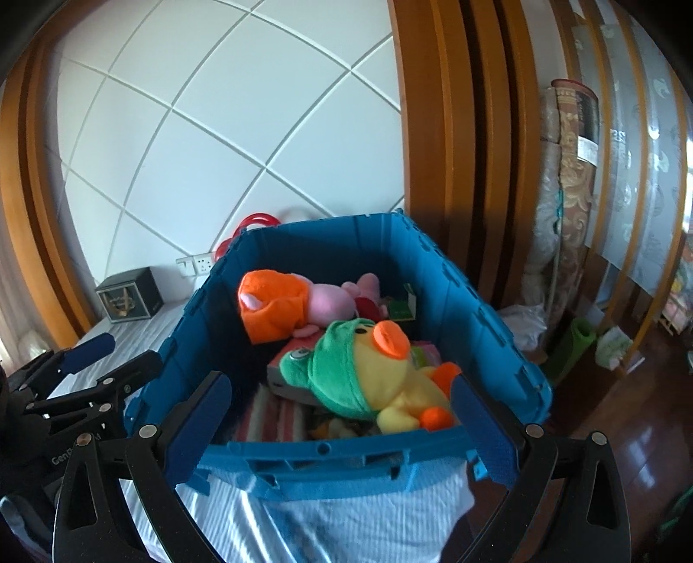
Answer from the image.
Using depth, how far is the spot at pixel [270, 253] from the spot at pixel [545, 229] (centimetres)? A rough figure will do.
approximately 94 cm
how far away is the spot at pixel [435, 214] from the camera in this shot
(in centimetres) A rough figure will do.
approximately 77 cm
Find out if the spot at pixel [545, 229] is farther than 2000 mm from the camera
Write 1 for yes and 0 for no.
0
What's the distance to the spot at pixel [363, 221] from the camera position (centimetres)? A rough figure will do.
approximately 64 cm
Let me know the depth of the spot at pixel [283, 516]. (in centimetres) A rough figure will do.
approximately 32 cm
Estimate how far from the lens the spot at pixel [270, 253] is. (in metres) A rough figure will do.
approximately 0.66 m
